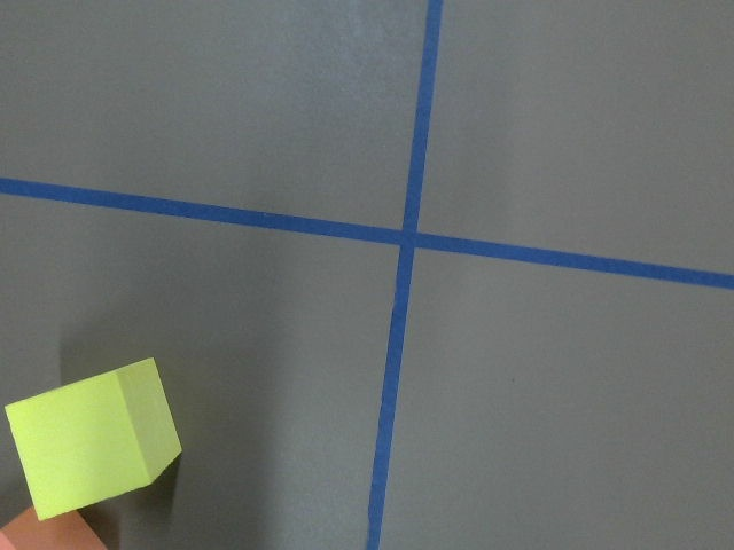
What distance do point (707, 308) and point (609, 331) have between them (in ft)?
0.239

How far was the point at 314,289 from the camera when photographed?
34.8cm

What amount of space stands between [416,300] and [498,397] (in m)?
0.085

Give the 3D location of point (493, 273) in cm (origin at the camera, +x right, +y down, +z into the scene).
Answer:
(8.5, 0.0, 35.7)

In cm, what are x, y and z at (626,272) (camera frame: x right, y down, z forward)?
(17.9, -0.1, 36.4)

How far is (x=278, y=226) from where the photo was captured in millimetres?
348

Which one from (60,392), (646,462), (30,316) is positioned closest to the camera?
(60,392)

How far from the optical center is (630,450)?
0.360 metres

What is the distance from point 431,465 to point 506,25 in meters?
0.303

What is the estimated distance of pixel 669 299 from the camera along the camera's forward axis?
366mm

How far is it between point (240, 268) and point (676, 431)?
1.037 feet

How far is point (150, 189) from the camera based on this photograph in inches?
13.48

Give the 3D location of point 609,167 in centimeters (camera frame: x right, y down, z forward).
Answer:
(16.8, -7.3, 36.6)

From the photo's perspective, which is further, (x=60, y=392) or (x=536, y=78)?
(x=536, y=78)

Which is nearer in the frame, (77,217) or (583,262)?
(77,217)

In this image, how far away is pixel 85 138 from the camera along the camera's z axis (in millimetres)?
340

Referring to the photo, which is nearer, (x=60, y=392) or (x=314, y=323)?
(x=60, y=392)

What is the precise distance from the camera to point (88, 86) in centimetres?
34.2

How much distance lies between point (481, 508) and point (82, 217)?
0.322m

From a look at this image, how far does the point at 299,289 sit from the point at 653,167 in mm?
259

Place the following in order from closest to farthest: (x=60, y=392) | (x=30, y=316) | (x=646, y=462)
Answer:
(x=60, y=392)
(x=30, y=316)
(x=646, y=462)

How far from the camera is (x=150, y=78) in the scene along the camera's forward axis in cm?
34.5

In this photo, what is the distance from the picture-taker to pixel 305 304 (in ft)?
1.139
